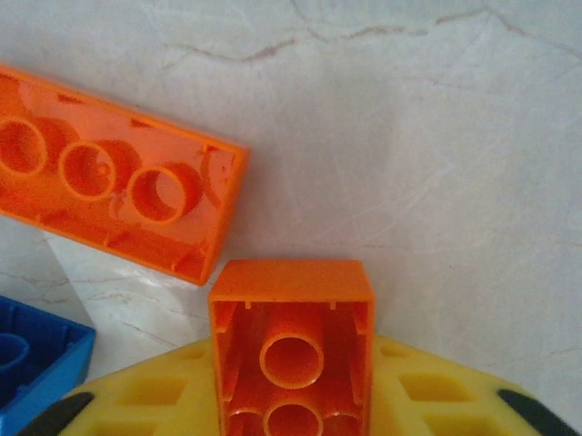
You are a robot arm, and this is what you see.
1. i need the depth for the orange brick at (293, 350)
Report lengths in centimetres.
8.1 cm
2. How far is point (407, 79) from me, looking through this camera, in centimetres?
7.7 cm
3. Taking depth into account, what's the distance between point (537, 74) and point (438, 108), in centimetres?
2.1 cm
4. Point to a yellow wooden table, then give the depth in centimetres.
This image doesn't seem to have a yellow wooden table in it.
